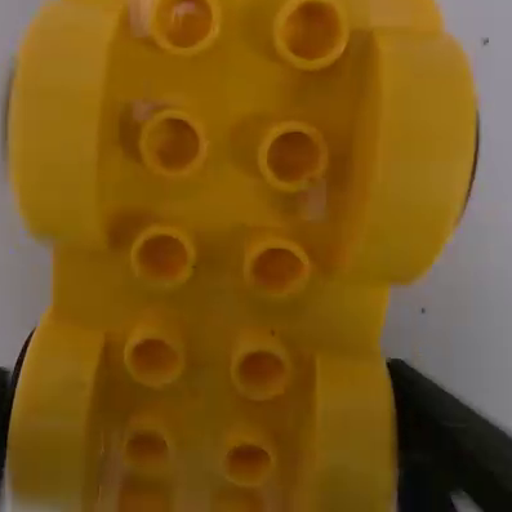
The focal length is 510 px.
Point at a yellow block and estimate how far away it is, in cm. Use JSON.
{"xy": [243, 138], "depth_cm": 6.9}
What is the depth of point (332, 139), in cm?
6.8
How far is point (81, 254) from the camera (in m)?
0.075
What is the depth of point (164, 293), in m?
0.076
